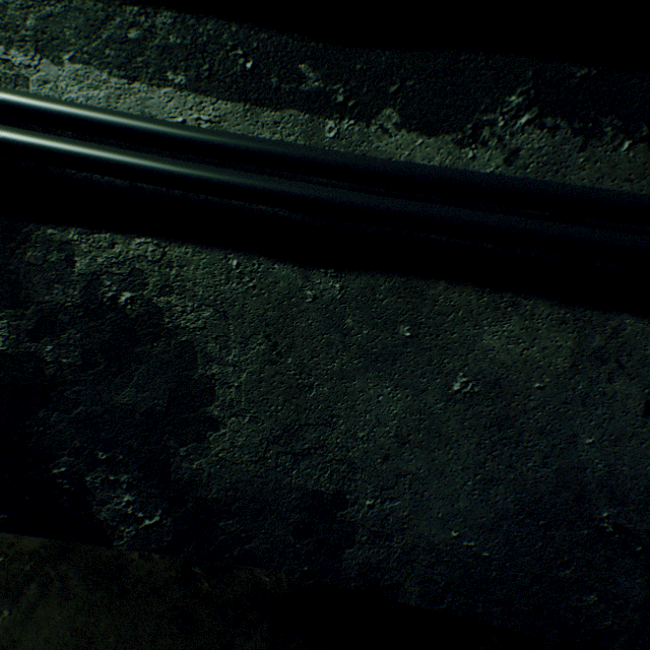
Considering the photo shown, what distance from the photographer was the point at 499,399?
86 centimetres

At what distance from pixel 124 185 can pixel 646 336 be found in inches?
54.0

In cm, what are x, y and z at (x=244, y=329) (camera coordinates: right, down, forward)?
(-22, 1, 89)

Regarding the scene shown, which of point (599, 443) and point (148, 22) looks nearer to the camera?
point (148, 22)

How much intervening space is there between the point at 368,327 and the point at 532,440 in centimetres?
53

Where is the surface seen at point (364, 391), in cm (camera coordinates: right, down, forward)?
(11, 18, 89)

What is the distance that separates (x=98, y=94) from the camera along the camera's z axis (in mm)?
805

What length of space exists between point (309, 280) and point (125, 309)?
19.7 inches

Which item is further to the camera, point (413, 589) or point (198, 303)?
point (413, 589)

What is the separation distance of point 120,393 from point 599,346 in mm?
1275

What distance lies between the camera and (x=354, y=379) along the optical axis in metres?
0.89

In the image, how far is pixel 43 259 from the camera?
854 millimetres

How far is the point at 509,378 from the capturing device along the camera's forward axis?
33.7 inches

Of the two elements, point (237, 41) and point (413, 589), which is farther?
point (413, 589)

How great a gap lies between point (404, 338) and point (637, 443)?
642mm

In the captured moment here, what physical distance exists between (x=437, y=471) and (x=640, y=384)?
554 mm

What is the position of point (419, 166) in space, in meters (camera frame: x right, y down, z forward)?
(0.22, -0.38, 0.77)

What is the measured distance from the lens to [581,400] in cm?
84

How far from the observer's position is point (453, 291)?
846mm

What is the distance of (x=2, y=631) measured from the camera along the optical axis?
704 millimetres

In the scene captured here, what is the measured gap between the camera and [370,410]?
0.90m
